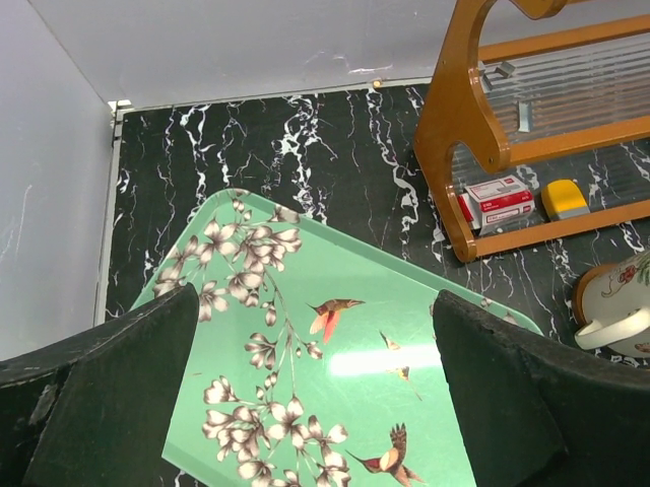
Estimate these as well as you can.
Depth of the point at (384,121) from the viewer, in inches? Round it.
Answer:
The range from the camera to the point at (384,121) is 23 inches.
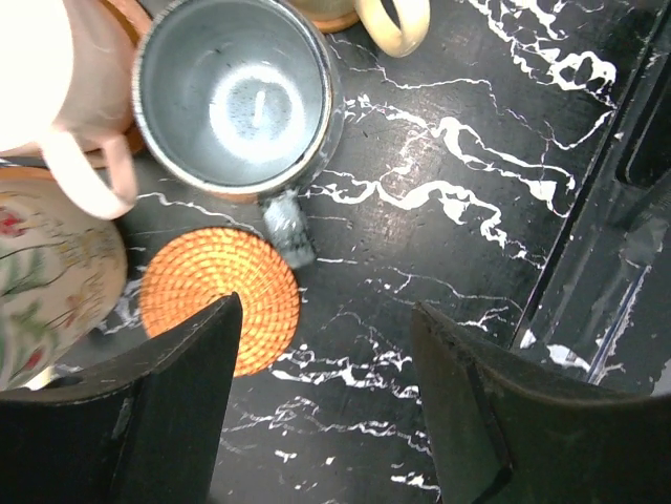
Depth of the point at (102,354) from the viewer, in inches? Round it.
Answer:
The range from the camera to the point at (102,354) is 11 inches.
